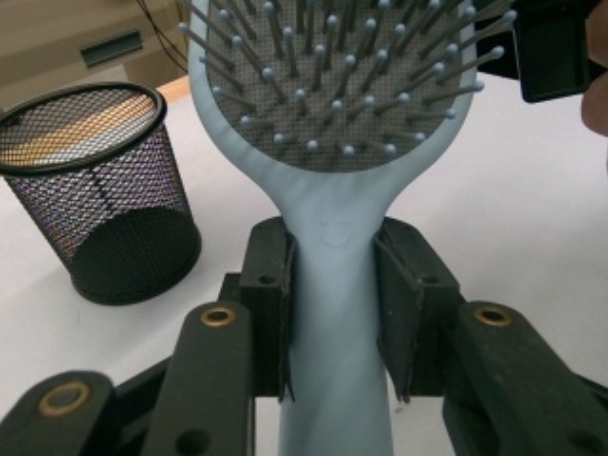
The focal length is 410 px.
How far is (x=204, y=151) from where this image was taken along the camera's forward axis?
0.357 meters

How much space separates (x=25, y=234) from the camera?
287 millimetres

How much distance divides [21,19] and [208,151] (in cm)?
117.0

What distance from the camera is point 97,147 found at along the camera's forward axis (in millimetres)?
241

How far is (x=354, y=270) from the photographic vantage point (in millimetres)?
82

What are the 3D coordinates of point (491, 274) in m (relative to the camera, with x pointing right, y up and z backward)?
(0.105, -0.026, -0.235)

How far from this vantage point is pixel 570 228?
0.256 metres

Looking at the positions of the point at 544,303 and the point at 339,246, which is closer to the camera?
the point at 339,246

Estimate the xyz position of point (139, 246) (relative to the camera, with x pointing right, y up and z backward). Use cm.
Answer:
(-8.7, -1.0, -21.6)

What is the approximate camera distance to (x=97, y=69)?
134.3 centimetres

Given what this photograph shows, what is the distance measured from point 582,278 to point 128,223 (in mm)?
242

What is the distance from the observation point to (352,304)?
0.080m

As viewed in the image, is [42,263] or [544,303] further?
[42,263]

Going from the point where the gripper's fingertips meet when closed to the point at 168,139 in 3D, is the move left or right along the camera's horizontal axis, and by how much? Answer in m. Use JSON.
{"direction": "left", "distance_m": 0.077}

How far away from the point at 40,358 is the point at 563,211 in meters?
0.320

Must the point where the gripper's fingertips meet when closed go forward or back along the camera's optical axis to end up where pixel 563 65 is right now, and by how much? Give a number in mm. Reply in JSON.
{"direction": "forward", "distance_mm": 26}

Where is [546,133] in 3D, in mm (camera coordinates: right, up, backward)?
(195, 76, -338)

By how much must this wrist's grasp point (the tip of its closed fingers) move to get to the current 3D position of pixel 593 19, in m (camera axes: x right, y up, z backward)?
(0.085, 0.073, -0.018)

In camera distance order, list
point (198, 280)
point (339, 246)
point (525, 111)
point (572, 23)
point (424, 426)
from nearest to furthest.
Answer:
point (339, 246) → point (572, 23) → point (424, 426) → point (198, 280) → point (525, 111)

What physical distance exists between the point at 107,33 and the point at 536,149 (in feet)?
4.586

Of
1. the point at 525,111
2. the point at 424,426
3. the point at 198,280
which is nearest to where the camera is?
the point at 424,426

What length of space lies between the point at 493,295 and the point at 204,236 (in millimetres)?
178

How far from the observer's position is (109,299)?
9.15 inches

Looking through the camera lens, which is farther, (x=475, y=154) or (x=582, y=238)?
(x=475, y=154)

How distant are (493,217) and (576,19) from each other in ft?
0.503

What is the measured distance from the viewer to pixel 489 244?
25.3 centimetres

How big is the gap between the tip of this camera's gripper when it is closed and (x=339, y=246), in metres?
0.032
